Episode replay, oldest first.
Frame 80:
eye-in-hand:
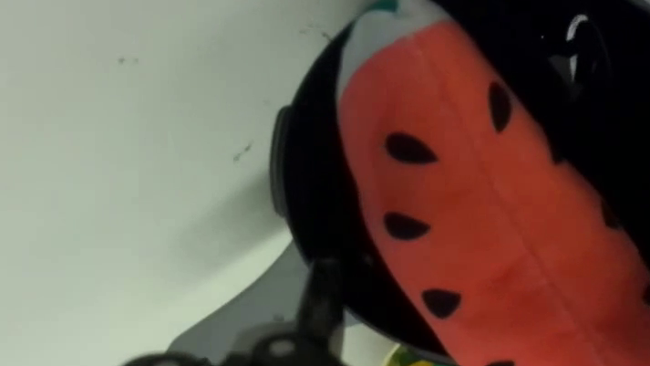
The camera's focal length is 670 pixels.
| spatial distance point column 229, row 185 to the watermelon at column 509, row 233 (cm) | 15.7 |
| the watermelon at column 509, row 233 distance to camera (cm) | 14.9 |
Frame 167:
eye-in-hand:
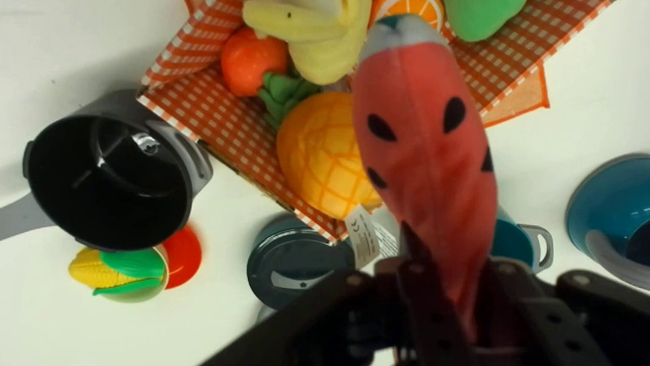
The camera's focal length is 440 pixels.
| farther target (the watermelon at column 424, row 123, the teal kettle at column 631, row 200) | teal kettle |
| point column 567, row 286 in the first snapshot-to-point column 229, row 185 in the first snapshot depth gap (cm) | 13.3 |
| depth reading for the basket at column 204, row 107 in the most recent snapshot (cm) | 32.7 |
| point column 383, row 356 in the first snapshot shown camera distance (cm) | 31.4 |
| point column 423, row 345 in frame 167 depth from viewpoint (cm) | 8.6 |
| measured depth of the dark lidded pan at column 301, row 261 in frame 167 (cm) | 44.9 |
